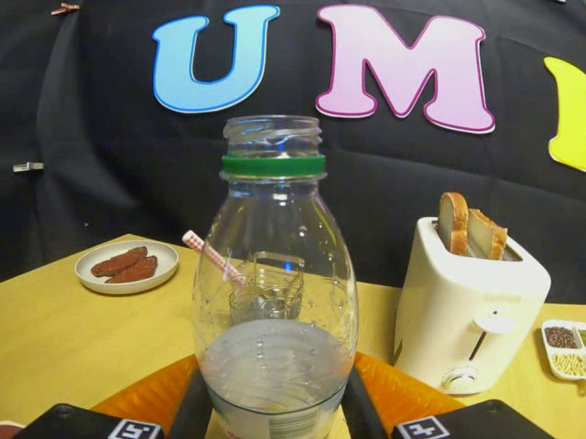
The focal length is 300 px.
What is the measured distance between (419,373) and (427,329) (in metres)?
0.06

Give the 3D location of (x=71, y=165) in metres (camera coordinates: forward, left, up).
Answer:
(0.739, 0.684, 0.203)

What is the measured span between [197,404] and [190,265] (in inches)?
18.50

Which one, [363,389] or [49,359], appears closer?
[363,389]

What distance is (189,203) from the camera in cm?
66.6

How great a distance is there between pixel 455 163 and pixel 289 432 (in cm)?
53.1

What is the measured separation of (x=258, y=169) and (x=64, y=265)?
670mm

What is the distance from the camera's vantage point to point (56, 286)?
0.42 m

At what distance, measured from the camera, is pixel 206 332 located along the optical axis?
0.09 m

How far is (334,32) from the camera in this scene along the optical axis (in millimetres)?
471

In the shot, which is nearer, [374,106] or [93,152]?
[374,106]

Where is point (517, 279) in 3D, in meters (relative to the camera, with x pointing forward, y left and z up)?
(0.185, -0.179, -0.051)

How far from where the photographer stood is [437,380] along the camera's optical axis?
21.6cm

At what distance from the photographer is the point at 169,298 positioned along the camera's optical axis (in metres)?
0.41

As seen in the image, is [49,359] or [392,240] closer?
[49,359]

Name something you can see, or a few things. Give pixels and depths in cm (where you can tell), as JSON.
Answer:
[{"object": "plate", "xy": [127, 267], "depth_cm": 48.0}, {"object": "clear bottle", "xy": [276, 294]}, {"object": "white toaster", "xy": [463, 308], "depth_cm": 19.5}, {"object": "wooden table", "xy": [42, 340], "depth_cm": 26.6}]

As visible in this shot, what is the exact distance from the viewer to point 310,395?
0.09m

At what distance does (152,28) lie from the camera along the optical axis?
576 millimetres
